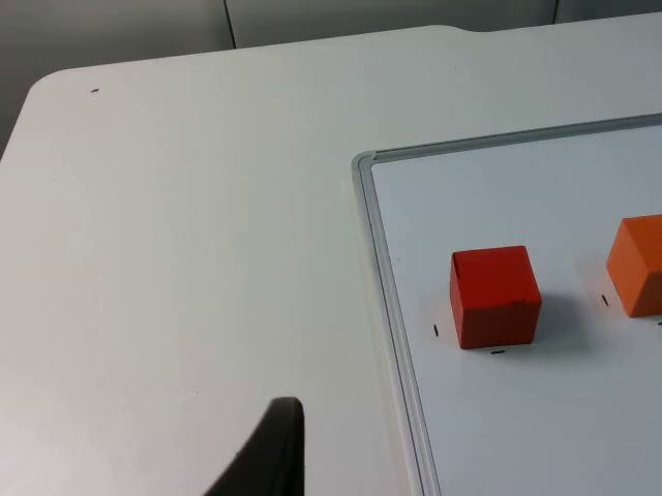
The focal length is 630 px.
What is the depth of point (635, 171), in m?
0.554
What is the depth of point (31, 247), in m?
0.559
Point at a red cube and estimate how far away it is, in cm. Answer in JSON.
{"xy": [494, 295], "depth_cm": 41.2}
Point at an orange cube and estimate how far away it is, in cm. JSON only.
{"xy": [639, 265], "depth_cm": 42.7}
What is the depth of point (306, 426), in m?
0.425
